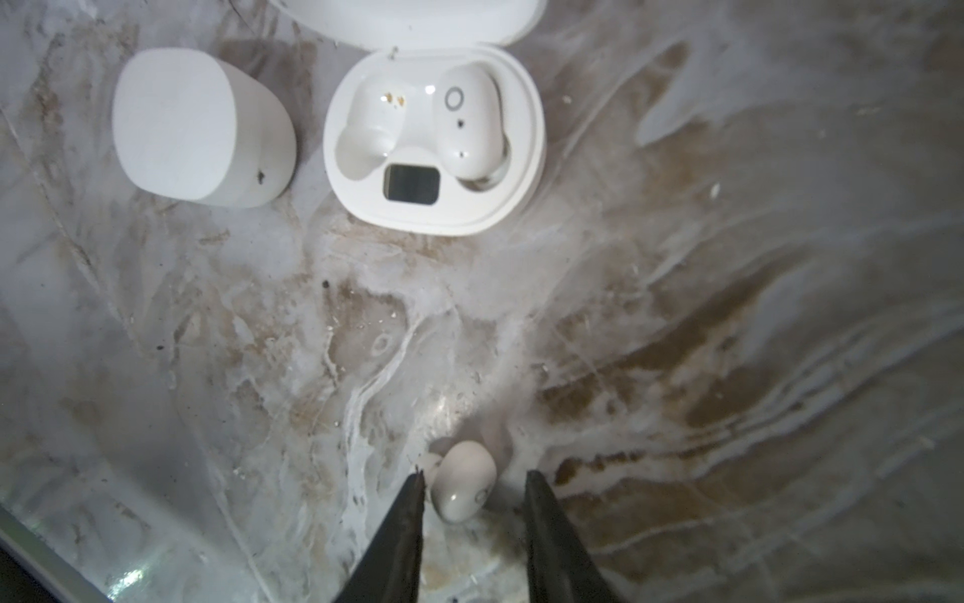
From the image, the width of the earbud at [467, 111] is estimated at 1.4 cm.
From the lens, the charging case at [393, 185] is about 8.4 cm away.
